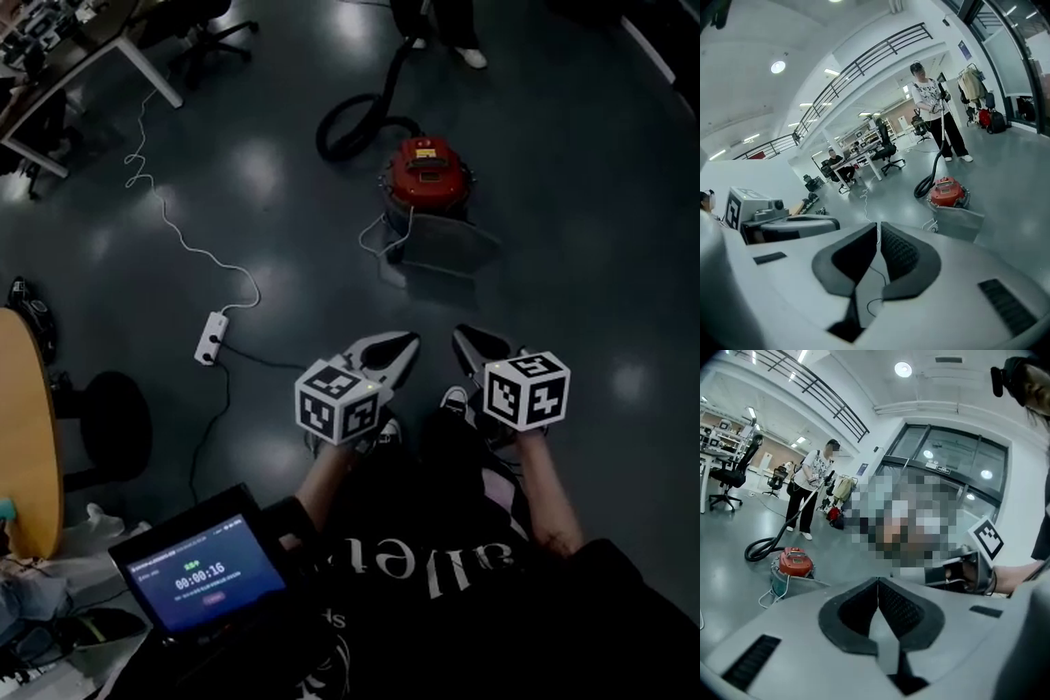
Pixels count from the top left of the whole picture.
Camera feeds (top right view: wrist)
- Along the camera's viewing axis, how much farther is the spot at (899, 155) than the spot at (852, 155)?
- About 2.0 ft.
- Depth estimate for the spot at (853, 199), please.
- About 7.7 ft.
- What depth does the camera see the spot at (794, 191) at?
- About 10.9 ft.
